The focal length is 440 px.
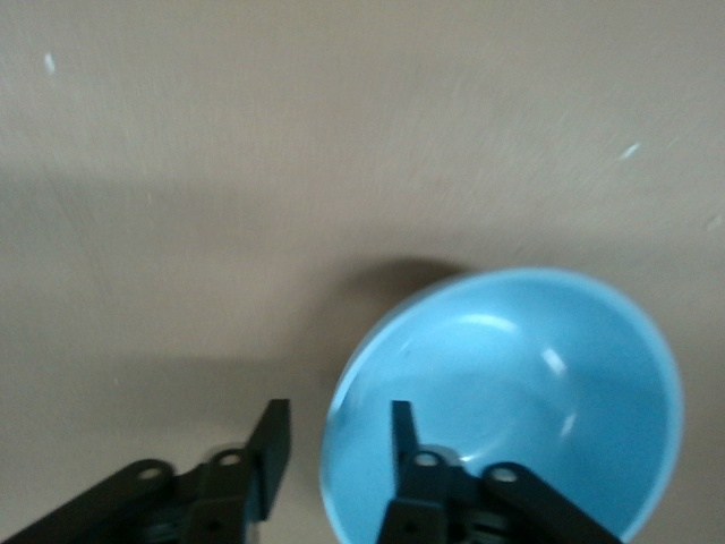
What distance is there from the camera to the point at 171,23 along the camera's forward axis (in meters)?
0.16

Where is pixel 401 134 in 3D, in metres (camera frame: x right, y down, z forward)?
(0.015, -0.059, 0.181)

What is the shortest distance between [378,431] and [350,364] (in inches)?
1.67

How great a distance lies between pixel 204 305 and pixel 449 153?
121mm

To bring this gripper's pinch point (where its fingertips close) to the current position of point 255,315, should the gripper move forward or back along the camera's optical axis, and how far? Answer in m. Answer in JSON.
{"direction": "forward", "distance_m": 0.023}

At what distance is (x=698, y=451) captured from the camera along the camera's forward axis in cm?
23.0

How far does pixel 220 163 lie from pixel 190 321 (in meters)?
0.07

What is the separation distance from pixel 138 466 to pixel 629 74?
0.23 meters

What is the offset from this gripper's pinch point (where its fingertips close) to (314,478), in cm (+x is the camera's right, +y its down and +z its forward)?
(-1.4, 3.2, 4.0)

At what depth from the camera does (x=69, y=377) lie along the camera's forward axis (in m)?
0.18

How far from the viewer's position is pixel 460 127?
182mm

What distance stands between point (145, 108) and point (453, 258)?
0.451 feet

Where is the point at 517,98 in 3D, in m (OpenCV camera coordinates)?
(0.063, -0.075, 0.183)

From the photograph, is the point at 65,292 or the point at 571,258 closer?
the point at 65,292

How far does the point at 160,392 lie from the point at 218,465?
0.288 ft

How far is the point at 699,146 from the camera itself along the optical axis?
19.8 cm

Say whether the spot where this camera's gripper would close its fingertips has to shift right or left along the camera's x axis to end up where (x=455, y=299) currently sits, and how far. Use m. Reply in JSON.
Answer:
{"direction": "right", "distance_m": 0.048}

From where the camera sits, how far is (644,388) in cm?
17.5

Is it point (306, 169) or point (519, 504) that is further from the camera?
point (306, 169)

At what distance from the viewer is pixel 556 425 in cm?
19.6

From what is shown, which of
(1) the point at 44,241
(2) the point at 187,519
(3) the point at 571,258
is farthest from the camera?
(3) the point at 571,258

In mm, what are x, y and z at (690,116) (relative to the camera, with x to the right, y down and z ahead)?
(145, -72, 194)

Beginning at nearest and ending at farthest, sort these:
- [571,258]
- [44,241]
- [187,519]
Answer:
[187,519] < [44,241] < [571,258]

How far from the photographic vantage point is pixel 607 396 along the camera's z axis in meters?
0.18

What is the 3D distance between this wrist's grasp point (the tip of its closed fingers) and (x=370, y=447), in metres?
0.03

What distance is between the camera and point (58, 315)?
17.6cm

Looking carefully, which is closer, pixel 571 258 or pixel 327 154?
pixel 327 154
